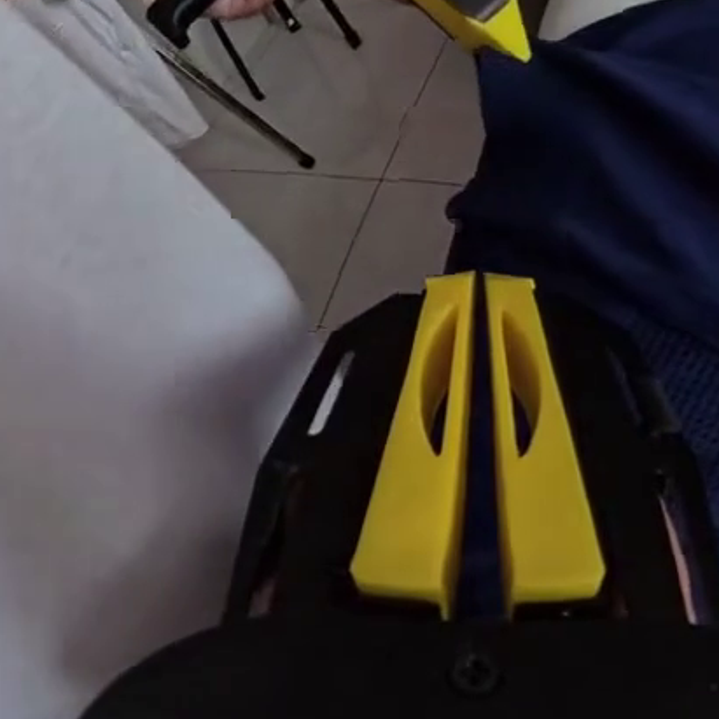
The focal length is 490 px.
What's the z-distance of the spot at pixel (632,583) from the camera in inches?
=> 2 inches.
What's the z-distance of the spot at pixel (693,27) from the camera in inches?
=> 10 inches.
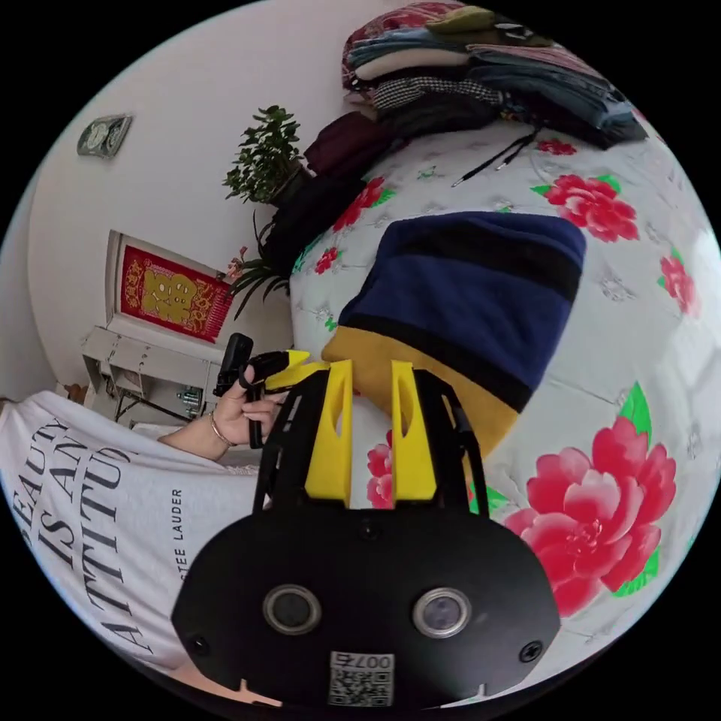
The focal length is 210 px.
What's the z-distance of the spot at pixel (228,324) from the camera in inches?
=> 82 inches.
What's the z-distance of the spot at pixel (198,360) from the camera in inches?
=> 81 inches.
